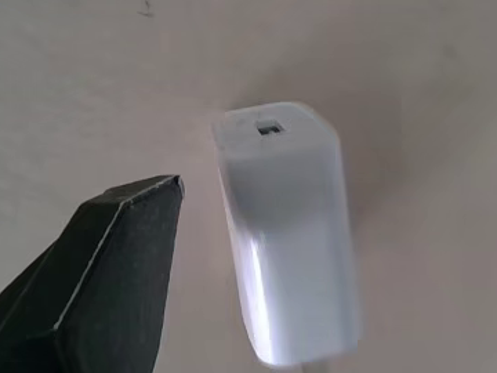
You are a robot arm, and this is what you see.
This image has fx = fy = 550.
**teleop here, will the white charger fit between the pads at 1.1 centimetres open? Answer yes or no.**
no

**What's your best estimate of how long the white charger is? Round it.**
6 centimetres

